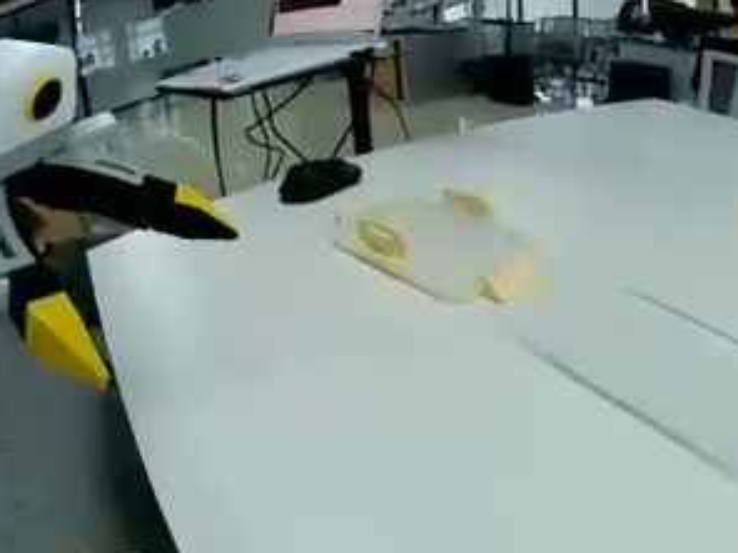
distance from camera to the spot at [335, 210] in mm? Number only.
551

distance from camera to the spot at [115, 80] in mm? Number only.
4771

distance from camera to the spot at [88, 16] in mm? Number only.
4486

distance from camera to the spot at [617, 477] in mm? Number only.
213

